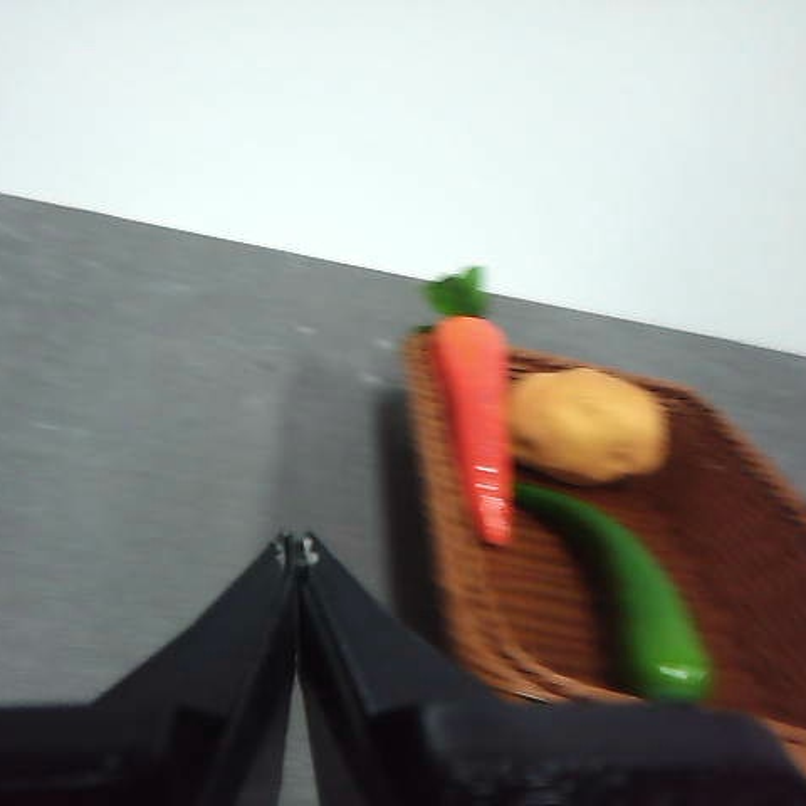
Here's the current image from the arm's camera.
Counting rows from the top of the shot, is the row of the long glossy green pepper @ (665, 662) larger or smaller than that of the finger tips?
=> larger
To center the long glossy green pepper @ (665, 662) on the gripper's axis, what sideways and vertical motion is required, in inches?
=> 5.4 inches to the right and 4.6 inches down
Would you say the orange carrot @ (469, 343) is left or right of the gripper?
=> right
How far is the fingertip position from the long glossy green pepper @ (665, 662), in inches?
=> ~8.5 inches
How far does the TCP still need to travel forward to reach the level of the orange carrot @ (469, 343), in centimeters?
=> ~31.2 centimeters
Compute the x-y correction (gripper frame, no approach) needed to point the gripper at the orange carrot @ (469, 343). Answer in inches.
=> 3.9 inches to the right and 2.0 inches down
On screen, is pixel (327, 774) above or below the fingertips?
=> below
